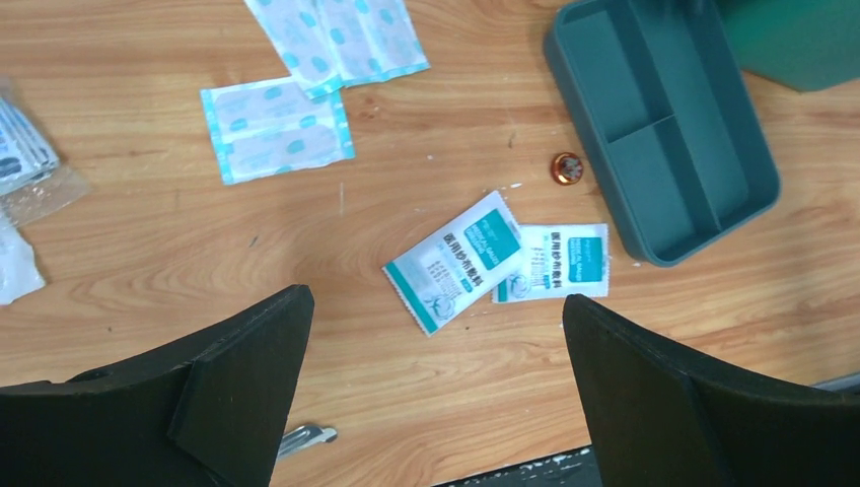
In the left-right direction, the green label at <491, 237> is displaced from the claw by 4 cm right.
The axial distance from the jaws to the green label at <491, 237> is 13 cm.
